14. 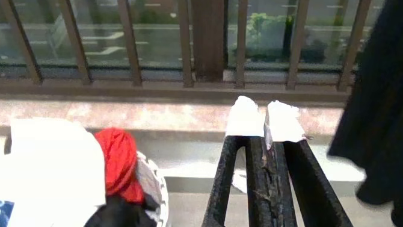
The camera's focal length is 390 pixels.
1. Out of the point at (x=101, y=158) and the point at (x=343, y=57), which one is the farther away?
The point at (x=343, y=57) is further away.
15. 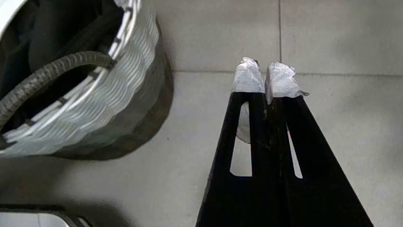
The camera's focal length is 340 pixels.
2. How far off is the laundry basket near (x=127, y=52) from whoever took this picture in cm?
It's about 39.4 cm away.
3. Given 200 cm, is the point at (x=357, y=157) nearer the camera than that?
Yes
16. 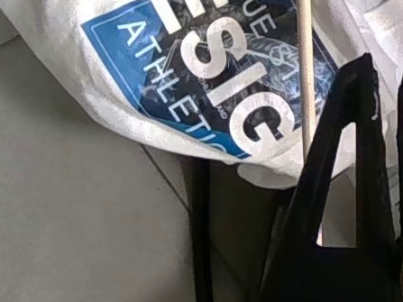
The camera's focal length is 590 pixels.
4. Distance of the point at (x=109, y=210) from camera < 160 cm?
Yes
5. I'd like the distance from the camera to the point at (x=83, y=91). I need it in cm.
The depth is 43.1 cm.
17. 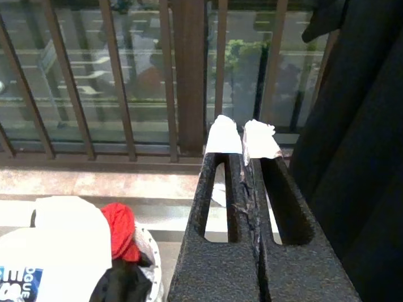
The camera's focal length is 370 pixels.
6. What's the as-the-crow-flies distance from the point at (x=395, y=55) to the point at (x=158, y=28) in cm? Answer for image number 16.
Best guess: 20.2 cm.
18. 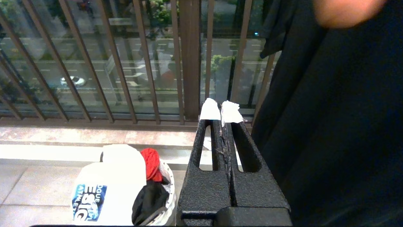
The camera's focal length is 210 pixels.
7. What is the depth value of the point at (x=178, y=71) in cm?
It's about 91.4 cm away.
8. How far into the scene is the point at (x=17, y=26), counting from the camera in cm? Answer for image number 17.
Somewhere near 85.6 cm.
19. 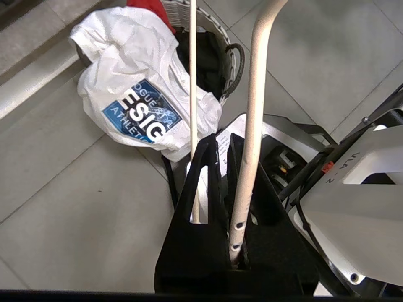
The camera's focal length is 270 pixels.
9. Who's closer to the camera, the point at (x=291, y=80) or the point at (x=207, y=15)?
the point at (x=207, y=15)
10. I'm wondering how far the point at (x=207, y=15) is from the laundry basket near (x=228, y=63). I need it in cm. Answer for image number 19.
approx 14.4 cm
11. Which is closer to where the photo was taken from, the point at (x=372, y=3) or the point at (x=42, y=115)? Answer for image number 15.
The point at (x=42, y=115) is nearer the lens.
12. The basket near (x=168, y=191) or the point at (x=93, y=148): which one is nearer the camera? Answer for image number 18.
the basket near (x=168, y=191)
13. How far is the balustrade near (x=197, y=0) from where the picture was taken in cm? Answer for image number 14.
84.8 cm.
